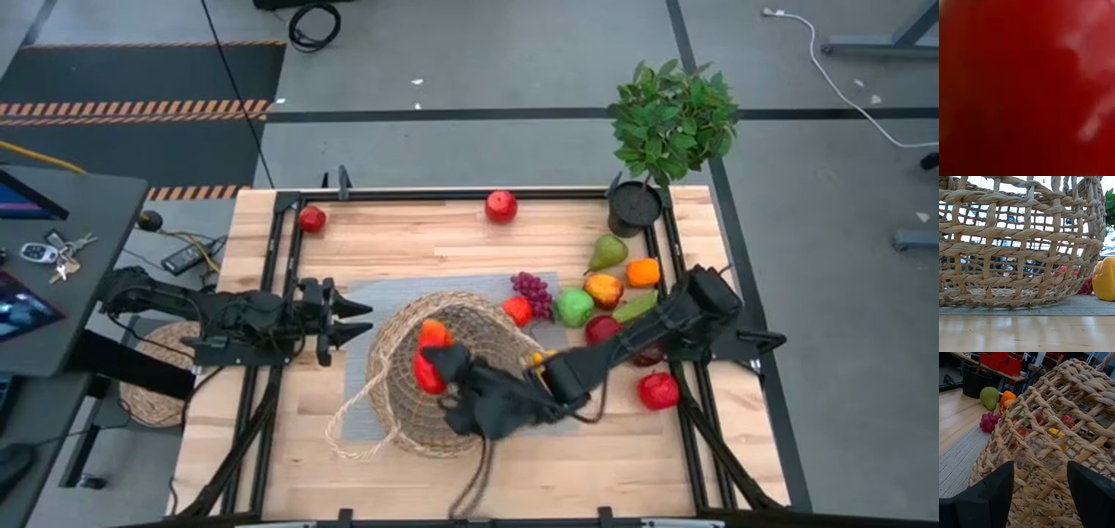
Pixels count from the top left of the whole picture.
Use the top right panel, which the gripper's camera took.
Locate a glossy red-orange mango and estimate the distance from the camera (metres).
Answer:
(1065, 102), 0.067 metres

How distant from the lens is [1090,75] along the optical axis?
0.067m

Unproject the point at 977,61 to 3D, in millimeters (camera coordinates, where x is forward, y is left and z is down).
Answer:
(69, 9, -5)

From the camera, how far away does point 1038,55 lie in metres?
0.067

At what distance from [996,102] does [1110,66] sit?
0.021 m

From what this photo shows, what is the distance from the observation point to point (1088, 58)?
6.7 centimetres

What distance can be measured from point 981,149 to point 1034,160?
1.0 cm

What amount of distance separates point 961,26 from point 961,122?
1.8 centimetres

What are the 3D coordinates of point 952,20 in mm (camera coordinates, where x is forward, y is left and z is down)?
(74, 15, -13)

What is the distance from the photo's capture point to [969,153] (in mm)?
73

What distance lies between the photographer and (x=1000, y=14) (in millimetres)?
69

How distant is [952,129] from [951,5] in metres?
0.025

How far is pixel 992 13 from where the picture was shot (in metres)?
0.070

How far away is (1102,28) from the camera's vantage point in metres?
0.068

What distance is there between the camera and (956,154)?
74mm
